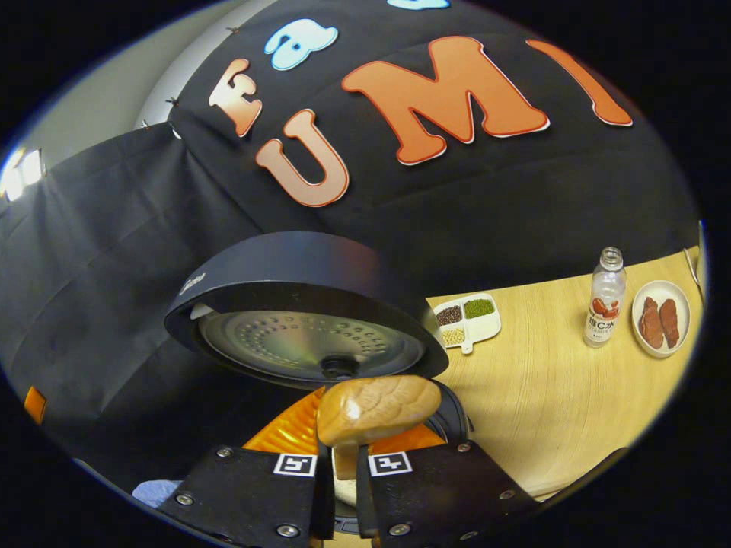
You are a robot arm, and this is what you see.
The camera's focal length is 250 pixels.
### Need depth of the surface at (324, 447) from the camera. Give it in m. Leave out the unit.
0.071

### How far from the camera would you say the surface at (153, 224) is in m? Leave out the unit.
0.612

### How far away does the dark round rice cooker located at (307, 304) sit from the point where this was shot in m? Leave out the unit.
0.095

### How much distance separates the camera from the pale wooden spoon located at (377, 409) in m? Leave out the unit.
0.073

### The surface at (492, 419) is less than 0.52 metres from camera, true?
Yes.

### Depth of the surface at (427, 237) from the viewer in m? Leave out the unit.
0.629

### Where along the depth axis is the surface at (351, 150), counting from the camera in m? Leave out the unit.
0.537

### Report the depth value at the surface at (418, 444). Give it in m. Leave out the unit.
0.074

